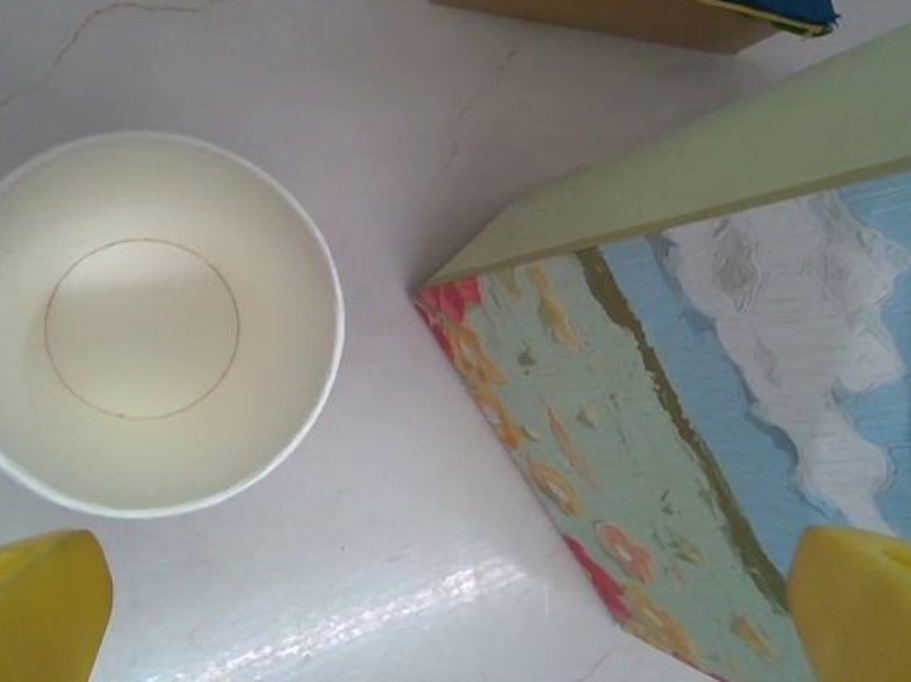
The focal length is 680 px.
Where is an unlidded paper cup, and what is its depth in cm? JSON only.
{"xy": [141, 295], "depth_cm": 23.3}
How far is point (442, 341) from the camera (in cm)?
30.9
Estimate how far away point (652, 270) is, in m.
0.174
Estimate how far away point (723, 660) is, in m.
0.268
